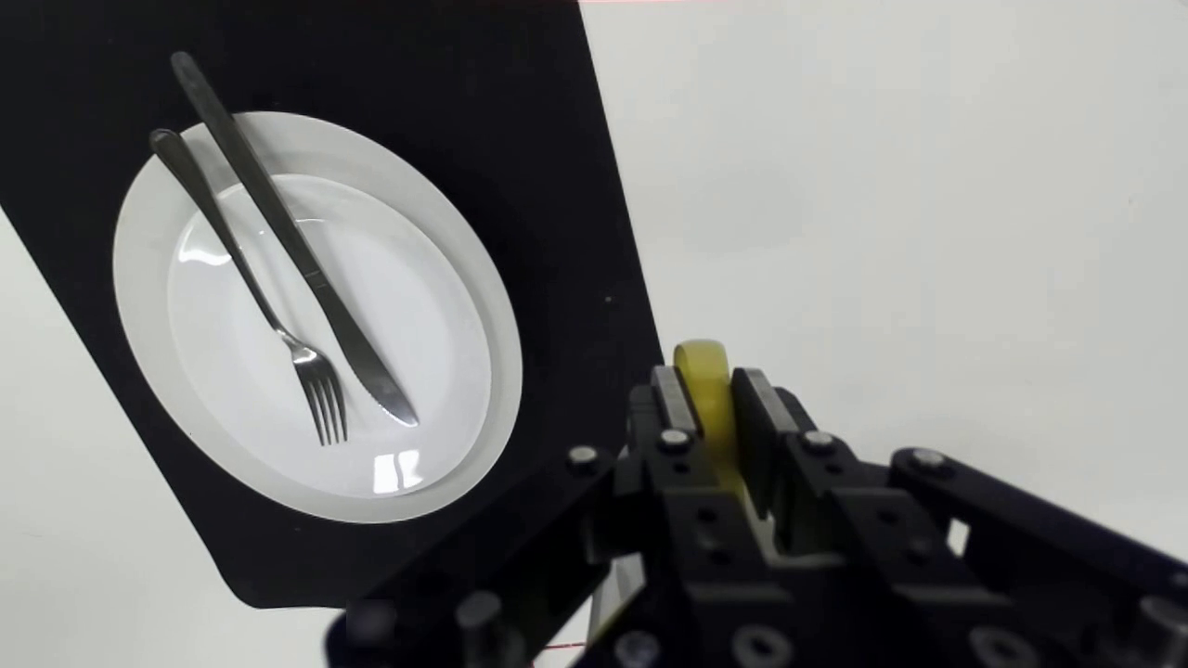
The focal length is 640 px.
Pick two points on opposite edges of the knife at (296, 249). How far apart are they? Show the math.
Real size ~ 21.3 cm
Endpoints: (175, 54), (405, 424)
Size in pixels = sqrt((405 - 175)**2 + (424 - 54)**2) = 436 px
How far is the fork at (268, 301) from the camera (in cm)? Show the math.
Real size ~ 18.2 cm
Endpoints: (169, 129), (346, 438)
Size in pixels = sqrt((346 - 169)**2 + (438 - 129)**2) = 356 px
Distance = focal length * real size / size in pixels = 640 * 18.2 / 356 = 32.7 cm
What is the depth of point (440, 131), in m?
0.31
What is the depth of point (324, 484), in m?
0.39
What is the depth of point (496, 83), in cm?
29.9
